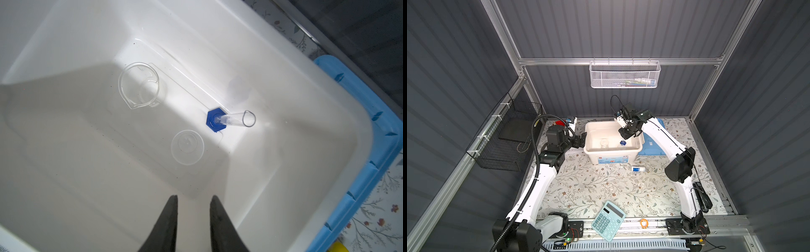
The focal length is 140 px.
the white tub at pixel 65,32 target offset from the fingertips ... Left: 152 mm, up: 102 mm and forward: 136 mm.
